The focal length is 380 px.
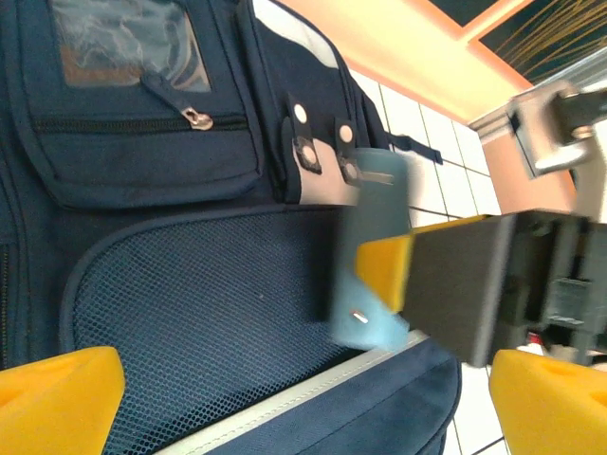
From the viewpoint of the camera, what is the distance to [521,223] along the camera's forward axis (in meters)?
0.137

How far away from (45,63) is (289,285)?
6.67 inches

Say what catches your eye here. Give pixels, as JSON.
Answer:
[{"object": "mesh pocket", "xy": [208, 312]}]

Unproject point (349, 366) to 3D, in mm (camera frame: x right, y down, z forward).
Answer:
(27, 77, 212)

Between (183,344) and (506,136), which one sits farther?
(506,136)

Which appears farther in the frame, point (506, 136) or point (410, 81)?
point (506, 136)

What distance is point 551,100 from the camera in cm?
17.0

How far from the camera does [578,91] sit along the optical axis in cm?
16.6

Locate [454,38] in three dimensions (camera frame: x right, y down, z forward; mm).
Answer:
(221, -277, 537)

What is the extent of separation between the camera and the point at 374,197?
0.702ft

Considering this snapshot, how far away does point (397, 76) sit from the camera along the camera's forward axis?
0.582 meters

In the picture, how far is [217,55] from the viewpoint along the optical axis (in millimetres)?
243

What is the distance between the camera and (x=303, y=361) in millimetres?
198

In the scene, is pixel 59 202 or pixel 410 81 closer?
pixel 59 202

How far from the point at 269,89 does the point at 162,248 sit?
14.1 centimetres

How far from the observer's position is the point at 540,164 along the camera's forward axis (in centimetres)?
17.2

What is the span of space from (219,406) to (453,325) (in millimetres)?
106

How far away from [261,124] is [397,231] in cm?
11.2
